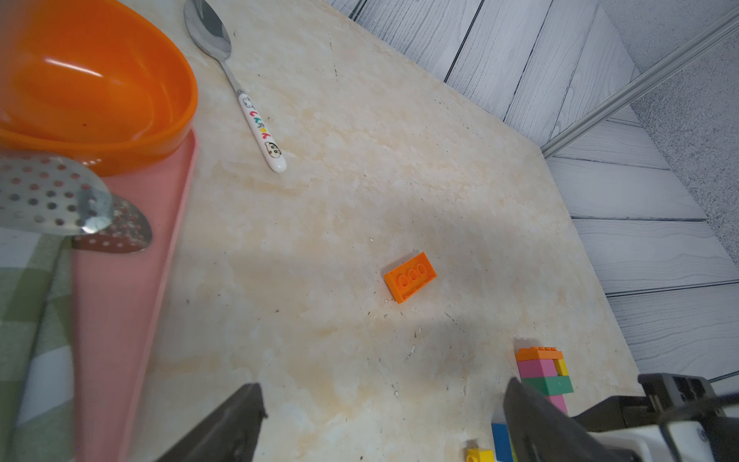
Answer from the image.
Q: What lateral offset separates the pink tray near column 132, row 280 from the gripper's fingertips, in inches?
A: 6.0 left
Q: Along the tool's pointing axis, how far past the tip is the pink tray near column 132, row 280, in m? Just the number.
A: 0.070
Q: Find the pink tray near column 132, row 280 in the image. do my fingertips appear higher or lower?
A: lower
